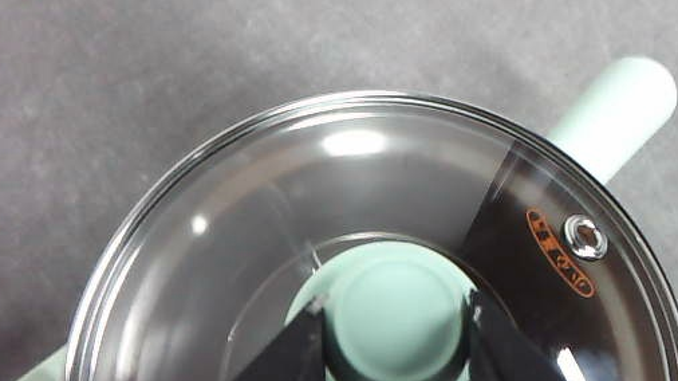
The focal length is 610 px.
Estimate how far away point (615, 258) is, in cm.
17.1
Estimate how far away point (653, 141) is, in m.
0.368
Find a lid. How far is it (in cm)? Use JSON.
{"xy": [315, 180], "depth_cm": 18.9}
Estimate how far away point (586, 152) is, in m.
0.226
